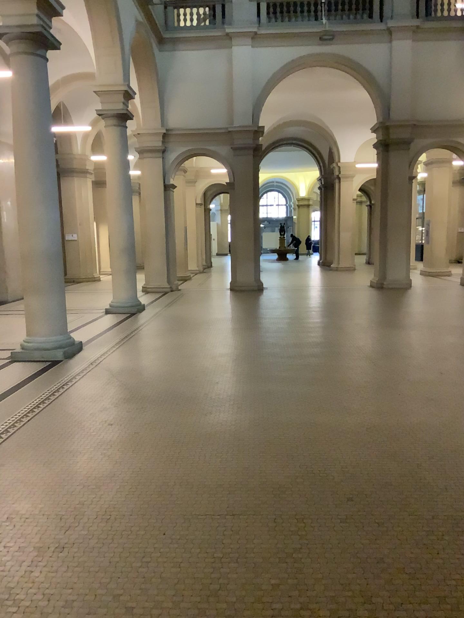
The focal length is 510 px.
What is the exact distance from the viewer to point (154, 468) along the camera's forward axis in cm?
351

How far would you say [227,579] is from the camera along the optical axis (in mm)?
2354

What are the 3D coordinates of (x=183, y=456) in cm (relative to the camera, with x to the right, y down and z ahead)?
(-34, 111, 370)

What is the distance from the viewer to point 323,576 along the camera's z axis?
7.73ft

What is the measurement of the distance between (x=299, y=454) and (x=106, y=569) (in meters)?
1.67

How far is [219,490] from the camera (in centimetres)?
319

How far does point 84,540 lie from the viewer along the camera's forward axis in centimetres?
268

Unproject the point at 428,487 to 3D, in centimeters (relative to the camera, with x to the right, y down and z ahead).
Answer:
(121, 114, 316)

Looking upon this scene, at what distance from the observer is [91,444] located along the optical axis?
395 centimetres

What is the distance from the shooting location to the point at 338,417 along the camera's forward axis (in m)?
4.42

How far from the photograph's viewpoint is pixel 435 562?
244 centimetres

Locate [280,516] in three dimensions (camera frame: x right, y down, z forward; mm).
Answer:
(275, 1198, 2863)

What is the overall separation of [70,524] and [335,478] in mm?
1638

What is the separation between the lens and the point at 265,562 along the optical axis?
2463 millimetres

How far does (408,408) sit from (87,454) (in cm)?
277
